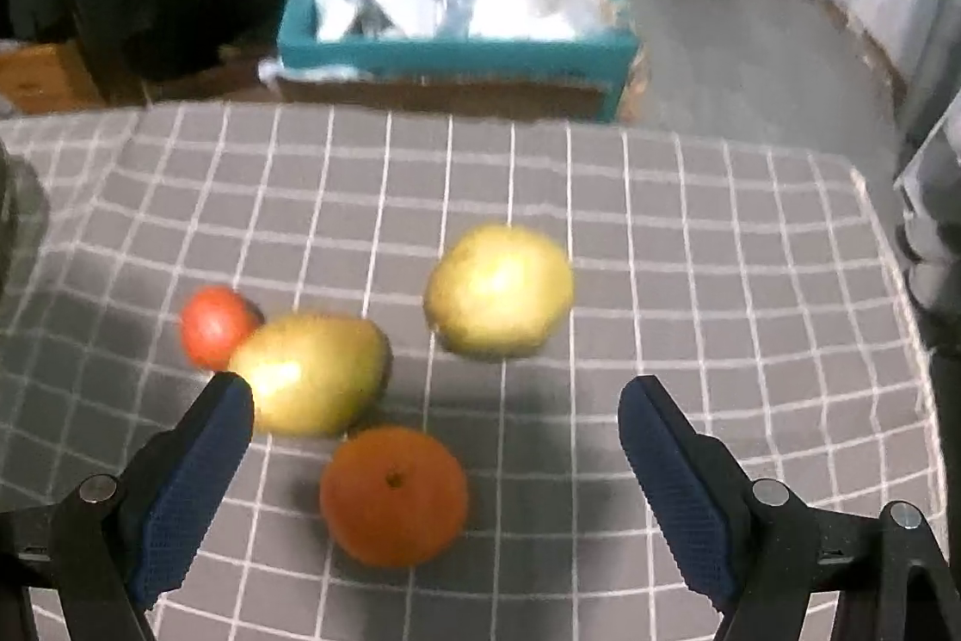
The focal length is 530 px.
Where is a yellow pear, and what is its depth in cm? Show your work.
Position in the image: (500, 293)
Opposite edges: (455, 352), (542, 235)
Span in pixels = √((542 − 455)² + (352 − 235)²) = 146 px
Physical span ≈ 7.3 cm
Depth = focal length × physical span ÷ span in pixels = 530 × 7.3 ÷ 146 = 26.5 cm
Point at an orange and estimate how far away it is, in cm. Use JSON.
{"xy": [395, 496], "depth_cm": 19.8}
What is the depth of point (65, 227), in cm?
31.0
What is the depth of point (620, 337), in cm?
29.5
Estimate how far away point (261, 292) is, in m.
0.306
